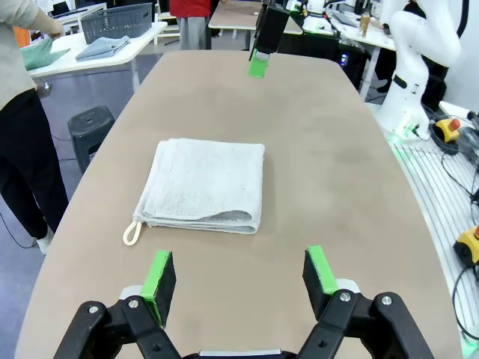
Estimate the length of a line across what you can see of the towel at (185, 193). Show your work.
Physical size ≈ 18.1 cm
Edge pixels: (143, 191), (261, 197)
Size in pixels = √((261 − 143)² + (197 − 191)²) = 118 px
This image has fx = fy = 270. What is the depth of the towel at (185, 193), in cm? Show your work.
Depth = focal length × physical size ÷ size in pixels = 270 × 18.1 ÷ 118 = 41.4 cm
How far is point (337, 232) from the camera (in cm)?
37.1
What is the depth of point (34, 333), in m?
0.237
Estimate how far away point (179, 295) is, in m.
0.300
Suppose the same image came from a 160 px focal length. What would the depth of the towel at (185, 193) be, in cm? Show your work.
Depth = focal length × physical size ÷ size in pixels = 160 × 18.1 ÷ 118 = 24.5 cm
